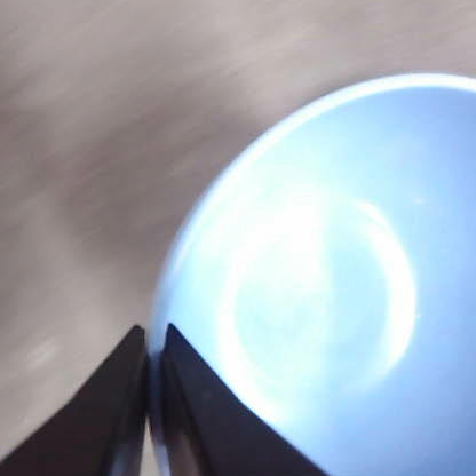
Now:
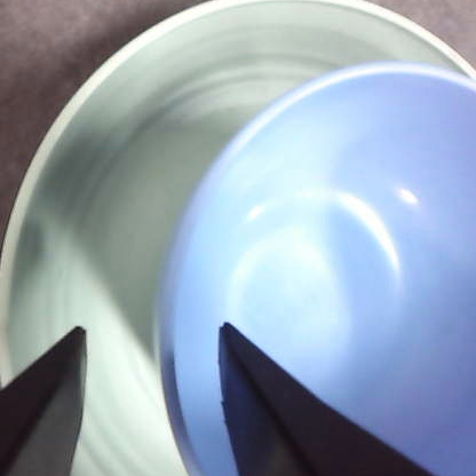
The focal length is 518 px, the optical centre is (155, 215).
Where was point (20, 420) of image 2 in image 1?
on the gripper
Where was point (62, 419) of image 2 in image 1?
on the gripper
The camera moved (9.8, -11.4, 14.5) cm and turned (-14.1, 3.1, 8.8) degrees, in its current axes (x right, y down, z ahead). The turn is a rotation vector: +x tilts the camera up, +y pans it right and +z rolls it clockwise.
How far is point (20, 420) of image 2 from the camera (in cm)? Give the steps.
In image 1: it moves with the camera, so can't triangulate
Depth by eye ≈ 8.1 cm
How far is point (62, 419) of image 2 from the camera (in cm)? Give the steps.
In image 1: it moves with the camera, so can't triangulate
Depth by eye ≈ 9.8 cm
